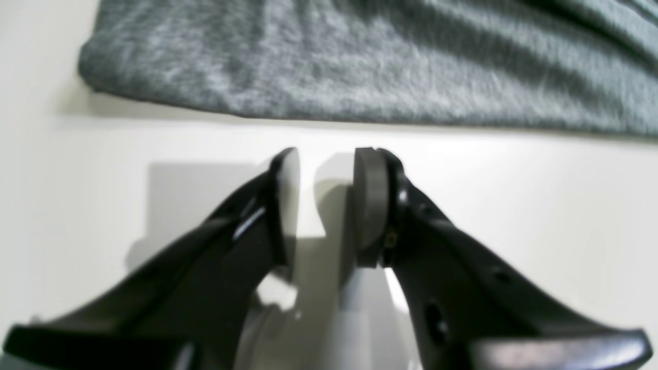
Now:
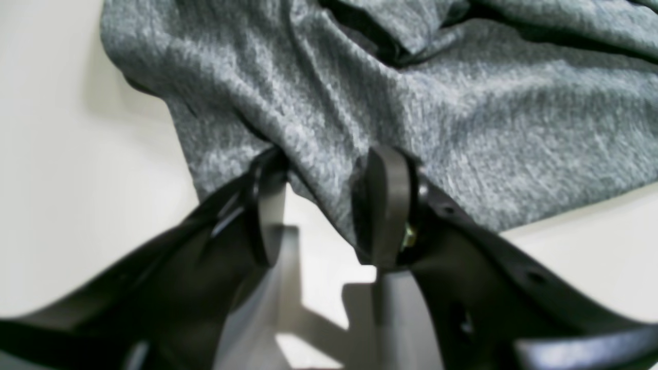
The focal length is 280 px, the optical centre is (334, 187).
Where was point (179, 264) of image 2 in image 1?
on the gripper
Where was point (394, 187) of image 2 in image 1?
moved
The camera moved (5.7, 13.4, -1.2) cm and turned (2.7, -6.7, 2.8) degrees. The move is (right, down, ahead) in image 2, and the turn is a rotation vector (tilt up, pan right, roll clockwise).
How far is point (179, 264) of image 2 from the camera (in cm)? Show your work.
In image 1: it moves with the camera, so can't triangulate
Estimated depth ≈ 6.3 cm
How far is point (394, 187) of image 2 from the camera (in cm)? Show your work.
In image 1: it moved, so can't triangulate
Estimated depth ≈ 8.6 cm
